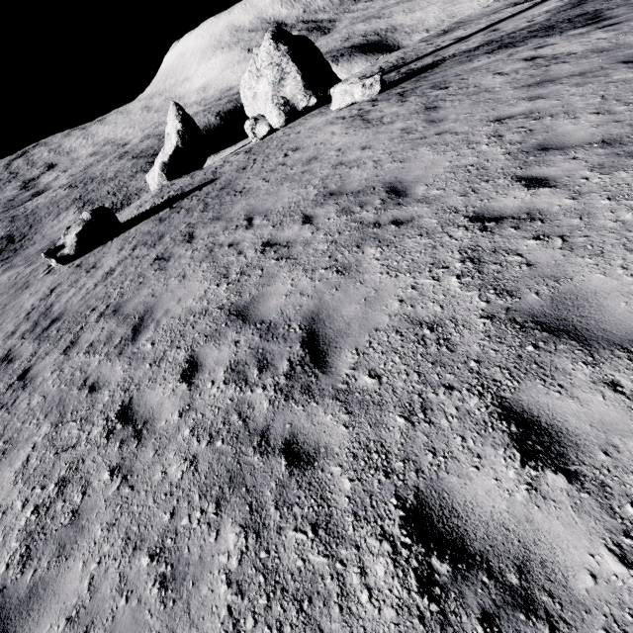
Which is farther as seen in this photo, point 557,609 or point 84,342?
point 84,342

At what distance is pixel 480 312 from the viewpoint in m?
3.44

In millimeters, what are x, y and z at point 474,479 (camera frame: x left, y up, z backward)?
(-1182, -1219, -2371)

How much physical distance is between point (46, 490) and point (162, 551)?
7.33 ft

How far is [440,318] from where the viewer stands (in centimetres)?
358

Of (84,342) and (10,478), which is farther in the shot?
(84,342)

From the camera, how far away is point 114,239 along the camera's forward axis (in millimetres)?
13328

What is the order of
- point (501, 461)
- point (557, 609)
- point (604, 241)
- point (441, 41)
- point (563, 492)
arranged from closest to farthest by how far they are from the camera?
point (557, 609)
point (563, 492)
point (501, 461)
point (604, 241)
point (441, 41)

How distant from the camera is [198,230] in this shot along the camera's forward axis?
9648mm

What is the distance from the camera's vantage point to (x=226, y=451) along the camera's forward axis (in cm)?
336

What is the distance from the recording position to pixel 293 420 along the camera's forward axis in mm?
3342

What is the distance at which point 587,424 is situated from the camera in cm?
235

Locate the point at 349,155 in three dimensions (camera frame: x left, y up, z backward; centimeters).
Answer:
(-99, 480, -946)

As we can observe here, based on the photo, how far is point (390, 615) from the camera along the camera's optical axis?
6.62ft

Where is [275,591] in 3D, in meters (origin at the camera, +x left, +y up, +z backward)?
(0.30, -2.03, -2.33)

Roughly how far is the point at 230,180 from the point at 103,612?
13.9 metres

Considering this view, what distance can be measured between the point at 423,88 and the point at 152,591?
53.6 feet

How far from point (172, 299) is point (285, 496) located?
5.08 m

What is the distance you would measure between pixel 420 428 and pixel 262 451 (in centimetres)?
157

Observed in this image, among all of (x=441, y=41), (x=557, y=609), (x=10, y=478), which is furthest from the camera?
(x=441, y=41)

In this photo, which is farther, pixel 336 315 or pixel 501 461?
pixel 336 315

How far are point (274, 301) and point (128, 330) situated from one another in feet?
11.0

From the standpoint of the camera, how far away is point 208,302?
591 centimetres
